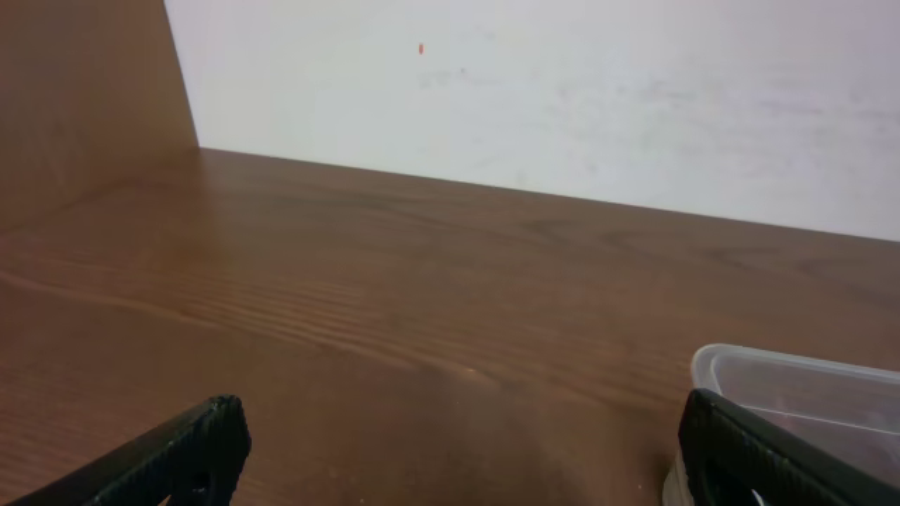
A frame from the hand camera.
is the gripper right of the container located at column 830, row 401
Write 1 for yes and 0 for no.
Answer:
0
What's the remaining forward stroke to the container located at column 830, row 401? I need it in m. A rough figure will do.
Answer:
0.09m along the approach axis.
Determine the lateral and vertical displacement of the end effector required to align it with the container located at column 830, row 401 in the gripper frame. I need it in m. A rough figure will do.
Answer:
Go 0.17m to the right and 0.08m down.
